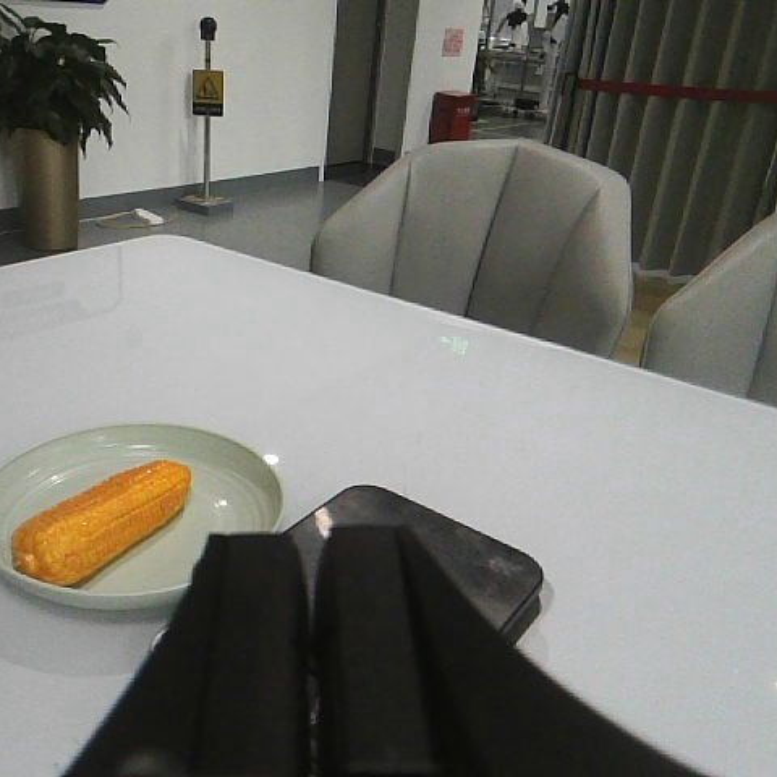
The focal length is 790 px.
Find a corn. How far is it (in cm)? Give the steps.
Pixel: (101, 518)
Edges: (16, 570), (189, 483)
Apparent size = √((189 − 16)² + (570 − 483)²) = 194 px
Actual size ≈ 12.3 cm
Depth = focal length × actual size / apparent size = 790 × 12.3 / 194 = 50.1 cm
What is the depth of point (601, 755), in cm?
6.6
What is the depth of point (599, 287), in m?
1.06
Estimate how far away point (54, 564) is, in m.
0.45
